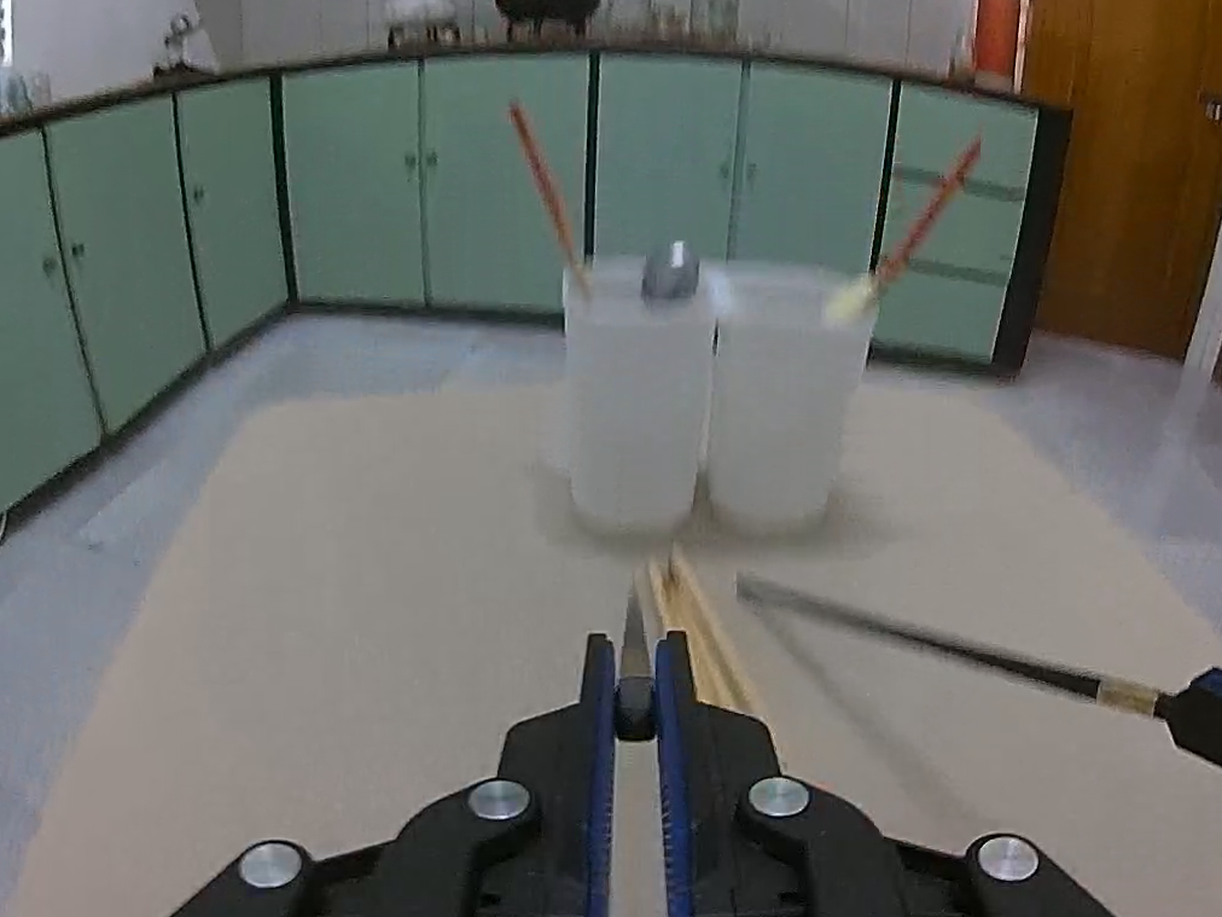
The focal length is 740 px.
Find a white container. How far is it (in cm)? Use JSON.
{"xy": [635, 364], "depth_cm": 33.5}
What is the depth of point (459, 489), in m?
0.411
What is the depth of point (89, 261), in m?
1.190
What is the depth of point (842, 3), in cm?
184.5
